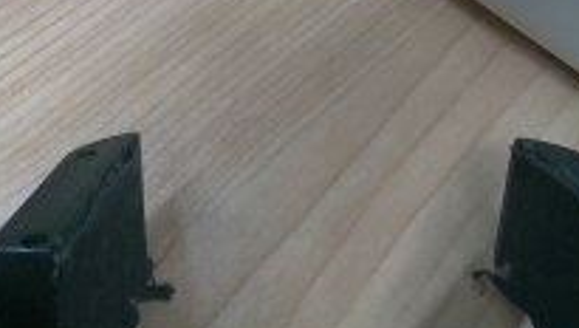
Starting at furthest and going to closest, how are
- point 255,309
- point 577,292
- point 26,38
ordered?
point 26,38 → point 255,309 → point 577,292

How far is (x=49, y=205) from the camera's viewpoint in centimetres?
7.1

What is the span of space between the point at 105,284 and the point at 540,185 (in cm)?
5.7

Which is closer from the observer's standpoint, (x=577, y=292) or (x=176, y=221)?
(x=577, y=292)

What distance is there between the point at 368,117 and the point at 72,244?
6.8 centimetres

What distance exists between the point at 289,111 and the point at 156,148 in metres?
0.03

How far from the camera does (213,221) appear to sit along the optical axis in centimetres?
10.8

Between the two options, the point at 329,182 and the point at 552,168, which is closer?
the point at 552,168

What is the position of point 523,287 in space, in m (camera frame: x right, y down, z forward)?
(0.035, 0.018, 0.092)

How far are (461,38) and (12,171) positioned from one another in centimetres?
9.2

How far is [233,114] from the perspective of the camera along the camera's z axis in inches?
4.62

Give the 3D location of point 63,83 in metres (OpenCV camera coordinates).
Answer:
(-0.044, -0.016, 0.119)

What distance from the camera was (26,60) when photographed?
4.75 inches

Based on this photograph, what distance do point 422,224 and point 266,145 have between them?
0.104 feet

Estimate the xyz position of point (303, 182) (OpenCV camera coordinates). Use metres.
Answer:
(0.002, 0.003, 0.112)

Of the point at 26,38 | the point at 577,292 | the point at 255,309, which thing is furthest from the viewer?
the point at 26,38

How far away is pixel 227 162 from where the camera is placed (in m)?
0.11

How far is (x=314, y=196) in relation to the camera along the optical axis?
0.11 meters

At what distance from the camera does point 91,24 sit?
0.12 m

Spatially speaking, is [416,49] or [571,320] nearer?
[571,320]

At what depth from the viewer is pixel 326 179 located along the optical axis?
112mm

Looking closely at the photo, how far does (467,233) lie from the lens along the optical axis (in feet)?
0.36

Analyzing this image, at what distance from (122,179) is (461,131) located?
0.219 ft
